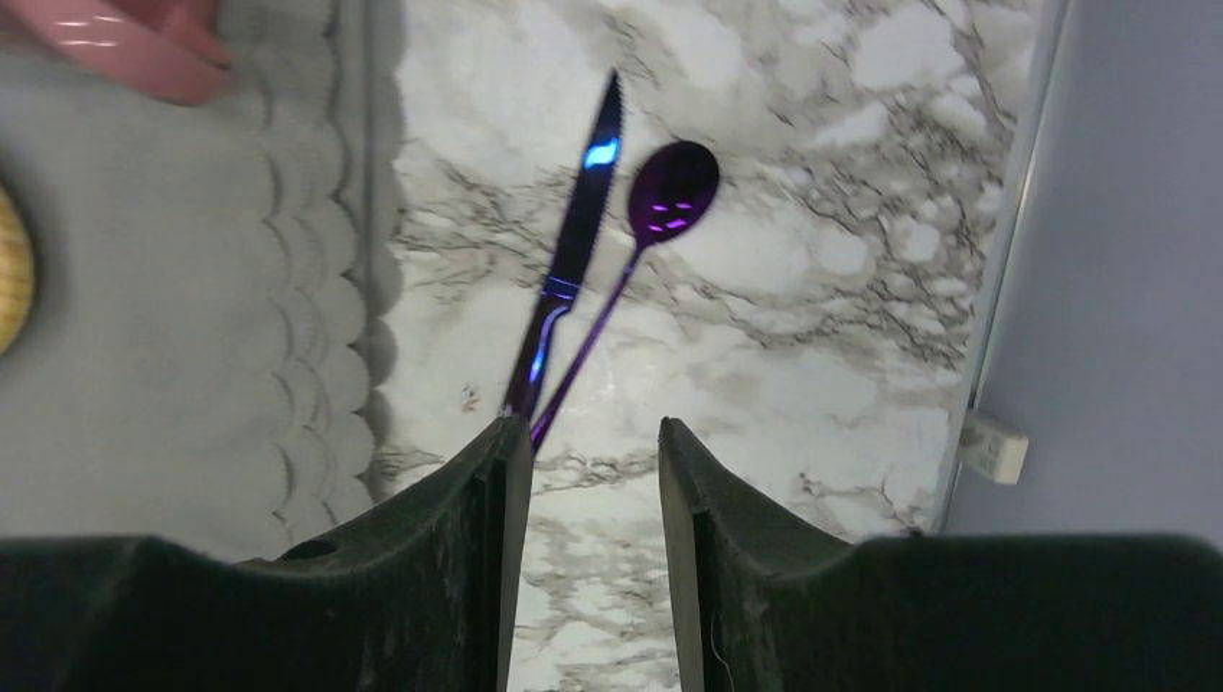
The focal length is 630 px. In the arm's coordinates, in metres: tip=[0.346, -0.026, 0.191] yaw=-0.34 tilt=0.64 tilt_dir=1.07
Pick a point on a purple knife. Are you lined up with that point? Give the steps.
Purple knife: at (596, 166)
Where the gripper would land, going straight down: (567, 302)
Error right in the picture ~ 0.016 m
Error up in the picture ~ 0.067 m
Picture right, in the arm's axes = (cos(yaw), sin(yaw)) = (cos(-0.34), sin(-0.34)) = (0.943, -0.333)
Picture up, in the arm's axes = (-sin(yaw), cos(yaw)) = (0.333, 0.943)
Move = error right * picture right + error up * picture up = 0.016 * (0.943, -0.333) + 0.067 * (0.333, 0.943) = (0.037, 0.058) m
Target = tip + move = (0.346, -0.026) + (0.037, 0.058) = (0.383, 0.032) m
Distance to move = sqrt(0.037**2 + 0.058**2) = 0.069 m
Lined up (within 0.02 m)? 0.069 >= 0.02, so no
